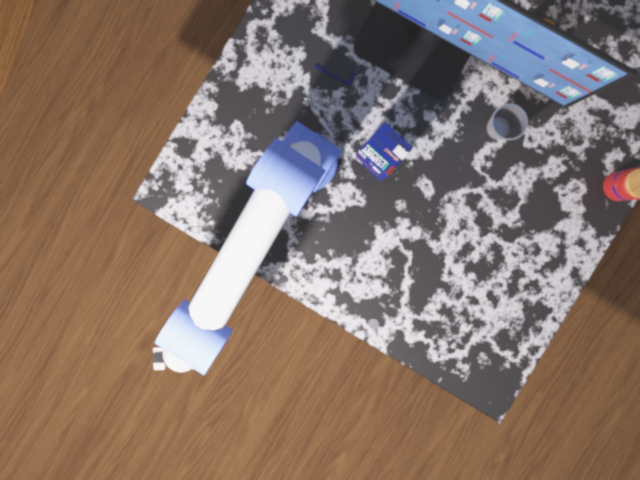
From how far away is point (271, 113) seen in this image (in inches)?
74.97

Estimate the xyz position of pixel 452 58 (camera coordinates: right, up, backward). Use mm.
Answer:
(268, 366, -1892)

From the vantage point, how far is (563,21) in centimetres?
190.1

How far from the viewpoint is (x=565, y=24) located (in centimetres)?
190.1

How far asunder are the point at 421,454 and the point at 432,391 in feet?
0.592

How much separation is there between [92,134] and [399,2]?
123.2cm

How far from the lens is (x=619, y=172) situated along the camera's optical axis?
183.4 cm

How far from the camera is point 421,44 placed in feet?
6.207

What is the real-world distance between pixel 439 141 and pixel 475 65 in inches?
6.71

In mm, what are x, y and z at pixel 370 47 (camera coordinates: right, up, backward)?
(102, 389, -1892)

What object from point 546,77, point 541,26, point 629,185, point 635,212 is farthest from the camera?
point 635,212

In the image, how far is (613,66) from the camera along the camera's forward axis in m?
1.393

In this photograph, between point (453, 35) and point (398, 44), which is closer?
point (453, 35)

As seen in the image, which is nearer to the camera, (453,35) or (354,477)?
(453,35)

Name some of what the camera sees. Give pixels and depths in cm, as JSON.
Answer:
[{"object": "monitor", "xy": [487, 40], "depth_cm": 161.3}, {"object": "cup", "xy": [507, 123], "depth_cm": 190.0}]

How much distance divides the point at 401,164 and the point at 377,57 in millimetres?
221

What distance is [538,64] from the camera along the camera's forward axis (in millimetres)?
1589

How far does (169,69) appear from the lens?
103.20 inches
